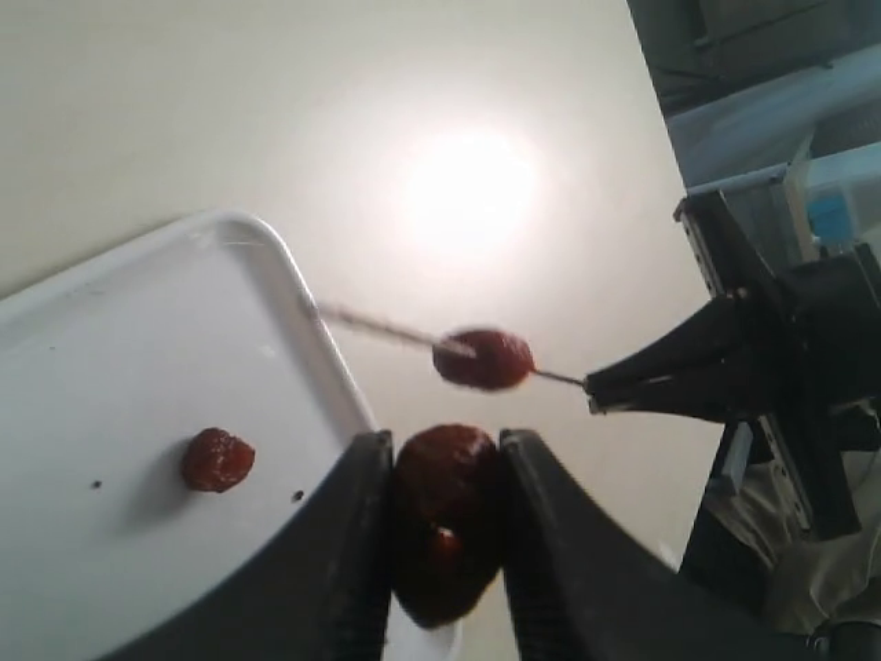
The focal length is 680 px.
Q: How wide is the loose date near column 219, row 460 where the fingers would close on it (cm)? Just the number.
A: 2.4
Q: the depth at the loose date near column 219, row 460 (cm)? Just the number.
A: 25.4
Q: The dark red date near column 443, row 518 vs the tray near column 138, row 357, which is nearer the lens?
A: dark red date
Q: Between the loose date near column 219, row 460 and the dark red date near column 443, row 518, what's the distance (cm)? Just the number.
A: 17.8
